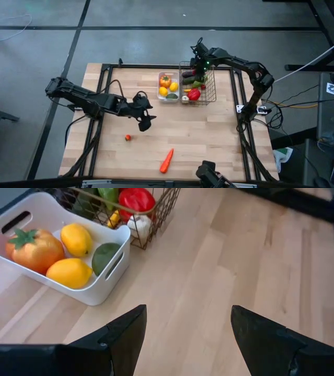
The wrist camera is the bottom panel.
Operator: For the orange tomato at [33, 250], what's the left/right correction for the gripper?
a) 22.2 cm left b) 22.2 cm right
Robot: a
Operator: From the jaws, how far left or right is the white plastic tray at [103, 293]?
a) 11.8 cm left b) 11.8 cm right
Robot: a
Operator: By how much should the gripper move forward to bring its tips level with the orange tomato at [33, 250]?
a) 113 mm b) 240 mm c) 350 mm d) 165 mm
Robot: d
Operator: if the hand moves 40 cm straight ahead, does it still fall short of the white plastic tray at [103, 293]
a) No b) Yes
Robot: a
